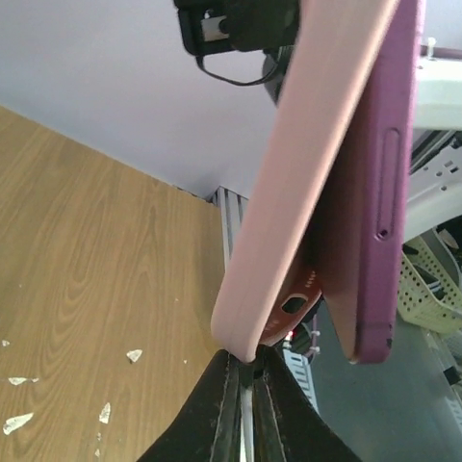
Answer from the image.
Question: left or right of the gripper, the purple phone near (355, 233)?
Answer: Right!

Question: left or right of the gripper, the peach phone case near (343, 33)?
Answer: Right!

